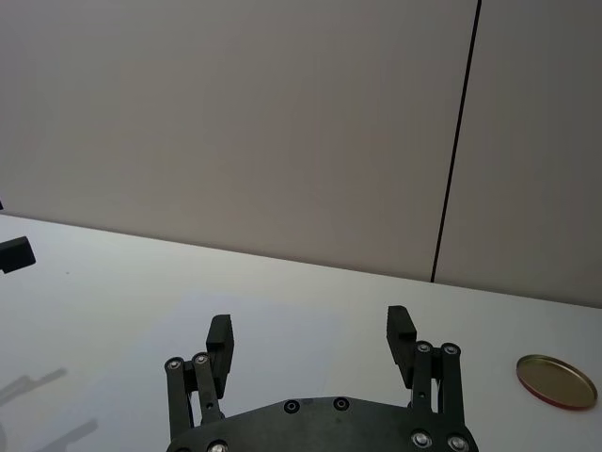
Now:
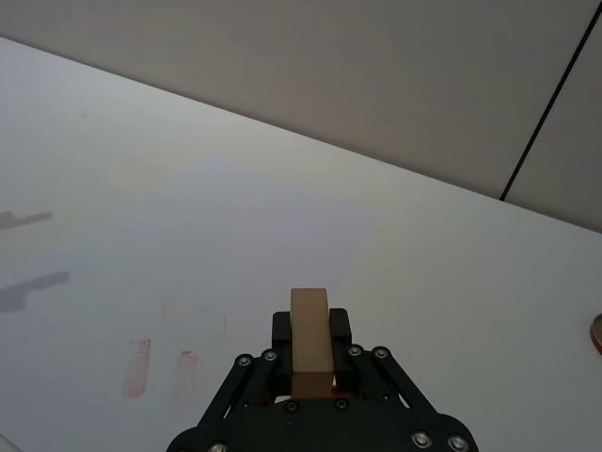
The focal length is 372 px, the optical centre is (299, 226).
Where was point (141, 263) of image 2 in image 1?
[157, 397]
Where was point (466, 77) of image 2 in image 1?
[381, 198]
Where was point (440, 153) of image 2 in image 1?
[376, 254]
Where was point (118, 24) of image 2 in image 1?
[89, 188]
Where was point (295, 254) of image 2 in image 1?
[283, 361]
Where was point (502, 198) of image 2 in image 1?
[432, 280]
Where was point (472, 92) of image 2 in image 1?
[388, 207]
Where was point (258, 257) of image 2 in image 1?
[254, 370]
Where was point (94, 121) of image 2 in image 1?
[78, 276]
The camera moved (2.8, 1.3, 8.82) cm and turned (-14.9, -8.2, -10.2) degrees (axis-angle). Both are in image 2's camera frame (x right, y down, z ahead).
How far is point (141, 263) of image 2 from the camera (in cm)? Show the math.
In image 1: (157, 397)
Lens distortion: small
With the camera's turn undone = (157, 397) rotated by (14.9, 8.2, 10.2) degrees = (206, 266)
Disparity in x = 206 − 141 = 65 px
Pixels from centre = 206 − 299 = -93 px
Depth = (focal length × move right − pixels from centre × move ahead) / disparity = (372 × 2.8 − (-93) × 8.82) / 65 = (1041.6 − (-820.26)) / 65 = 1861.86 / 65 = 28.6 cm
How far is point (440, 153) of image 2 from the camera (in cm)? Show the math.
In image 1: (376, 254)
Lens distortion: small
With the camera's turn undone = (376, 254) rotated by (14.9, 8.2, 10.2) degrees = (437, 175)
Disparity in y = 175 − 153 = 22 px
Pixels from centre = 175 − 226 = -51 px
Depth = (focal length × move down − pixels from centre × move ahead) / disparity = (372 × 1.3 − (-51) × 8.82) / 22 = (483.6 − (-449.82)) / 22 = 933.42 / 22 = 42.4 cm
